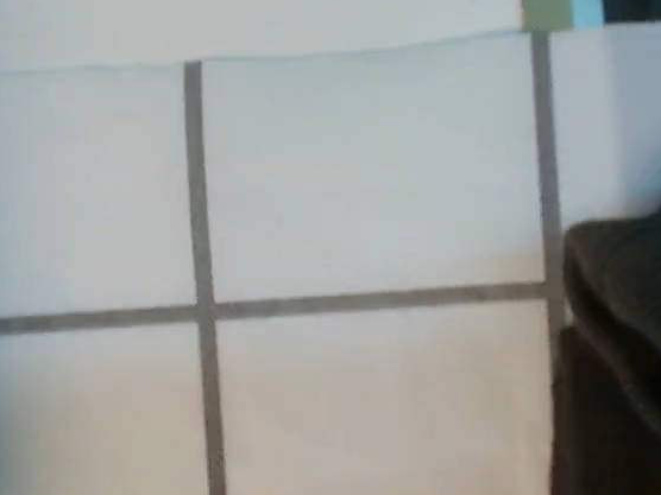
distance from camera to point 100,450 in centimetres?
15 cm
distance from camera to point 71,372 in centimetres?
15 cm
distance from camera to point 137,406 in centimetres?
15 cm
distance from camera to point 300,171 in centimetres?
15 cm
distance from camera to point 467,363 in centimetres?
15 cm
distance from camera to point 238,203 in centimetres?
15 cm
